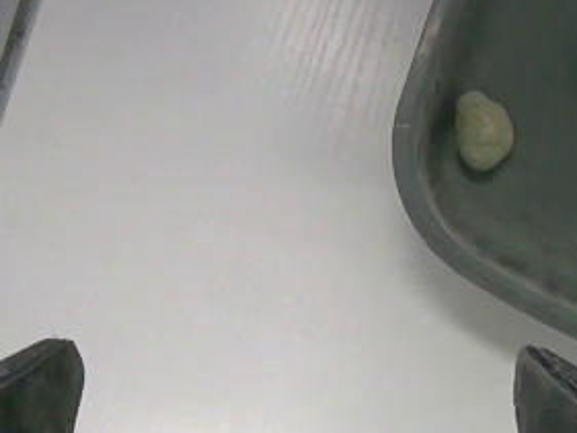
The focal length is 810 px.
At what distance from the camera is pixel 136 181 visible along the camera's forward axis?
393 mm

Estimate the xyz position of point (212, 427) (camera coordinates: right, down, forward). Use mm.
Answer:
(-36, 101, 379)

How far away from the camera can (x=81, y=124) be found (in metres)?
0.399

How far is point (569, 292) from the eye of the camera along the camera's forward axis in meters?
0.352

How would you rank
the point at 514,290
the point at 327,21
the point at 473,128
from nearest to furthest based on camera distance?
the point at 514,290, the point at 473,128, the point at 327,21

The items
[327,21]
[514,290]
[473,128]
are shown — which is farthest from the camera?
[327,21]

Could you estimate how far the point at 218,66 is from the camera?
39.1 cm

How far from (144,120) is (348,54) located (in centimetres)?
10.2

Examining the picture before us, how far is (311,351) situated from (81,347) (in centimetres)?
11.2

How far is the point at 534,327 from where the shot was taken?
36.1 centimetres

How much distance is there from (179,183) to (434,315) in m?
0.136

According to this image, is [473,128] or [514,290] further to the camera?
[473,128]

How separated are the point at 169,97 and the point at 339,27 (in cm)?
8.8

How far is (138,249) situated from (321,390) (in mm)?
111

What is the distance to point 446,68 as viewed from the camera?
0.353m

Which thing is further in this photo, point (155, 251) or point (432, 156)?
point (155, 251)

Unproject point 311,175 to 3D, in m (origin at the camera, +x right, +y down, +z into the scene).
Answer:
(0.011, -0.019, 0.381)

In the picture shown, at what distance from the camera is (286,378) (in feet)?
1.233

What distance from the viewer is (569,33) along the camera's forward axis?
36.7 cm

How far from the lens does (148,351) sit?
15.21 inches

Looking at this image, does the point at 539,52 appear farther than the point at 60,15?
No

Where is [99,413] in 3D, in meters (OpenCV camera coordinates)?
(-0.091, 0.096, 0.388)
